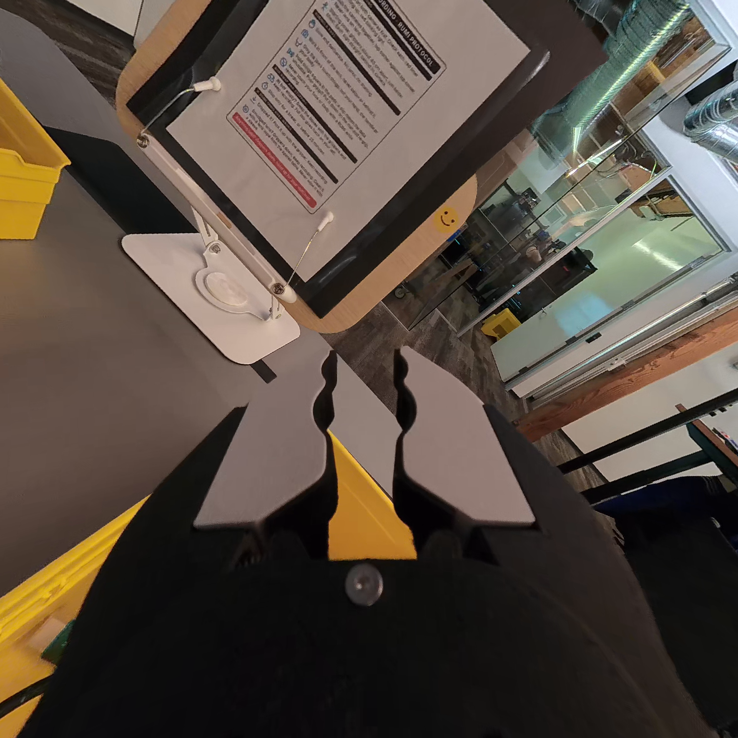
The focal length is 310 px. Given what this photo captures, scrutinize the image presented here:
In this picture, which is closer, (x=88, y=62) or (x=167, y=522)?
(x=167, y=522)

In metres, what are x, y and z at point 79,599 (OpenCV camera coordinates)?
(-0.190, 0.152, 0.204)

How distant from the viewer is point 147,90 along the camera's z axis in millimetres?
308

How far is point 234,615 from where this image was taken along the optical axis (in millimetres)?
47

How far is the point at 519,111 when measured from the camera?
29.6 cm

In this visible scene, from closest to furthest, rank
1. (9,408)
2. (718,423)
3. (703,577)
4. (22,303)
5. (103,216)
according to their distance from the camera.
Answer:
1. (9,408)
2. (22,303)
3. (103,216)
4. (703,577)
5. (718,423)

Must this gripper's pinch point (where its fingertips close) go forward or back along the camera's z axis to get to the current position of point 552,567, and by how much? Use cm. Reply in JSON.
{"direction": "back", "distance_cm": 8.9}

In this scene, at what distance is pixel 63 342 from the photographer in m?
0.285

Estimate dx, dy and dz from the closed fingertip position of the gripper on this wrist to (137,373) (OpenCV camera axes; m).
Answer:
(-0.233, 0.012, 0.169)

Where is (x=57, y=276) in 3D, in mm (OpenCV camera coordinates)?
(-316, -94, 315)

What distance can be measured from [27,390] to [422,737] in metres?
0.353

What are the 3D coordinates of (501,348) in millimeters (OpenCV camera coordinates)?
(1974, -312, 4615)

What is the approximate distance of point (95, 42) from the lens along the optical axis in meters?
2.115

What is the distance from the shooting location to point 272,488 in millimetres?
70

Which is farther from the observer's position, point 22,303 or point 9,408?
point 22,303

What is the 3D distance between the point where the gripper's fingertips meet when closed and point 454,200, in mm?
244

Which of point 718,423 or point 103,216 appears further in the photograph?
point 718,423

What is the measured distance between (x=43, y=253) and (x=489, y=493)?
46.3cm

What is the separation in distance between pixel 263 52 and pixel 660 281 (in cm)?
434.5

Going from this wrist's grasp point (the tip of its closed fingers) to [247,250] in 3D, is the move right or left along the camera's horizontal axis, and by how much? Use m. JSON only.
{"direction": "left", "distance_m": 0.121}

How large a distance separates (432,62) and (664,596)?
131.2 cm

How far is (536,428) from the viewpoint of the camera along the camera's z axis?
8.959 ft

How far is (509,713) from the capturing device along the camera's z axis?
38mm

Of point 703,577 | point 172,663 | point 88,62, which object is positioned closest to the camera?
point 172,663

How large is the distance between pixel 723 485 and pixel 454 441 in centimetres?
310.6

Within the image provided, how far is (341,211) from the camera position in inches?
12.44
